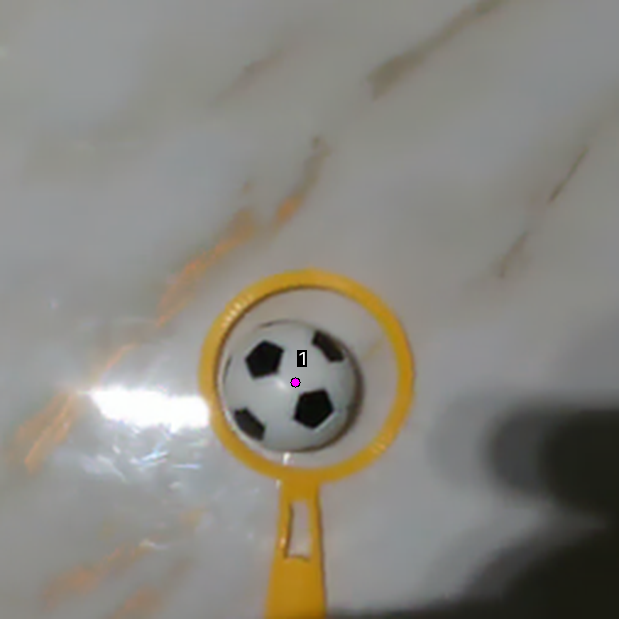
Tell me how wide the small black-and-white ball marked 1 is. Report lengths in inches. 1.4
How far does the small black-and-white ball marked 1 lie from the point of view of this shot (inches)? 10.9
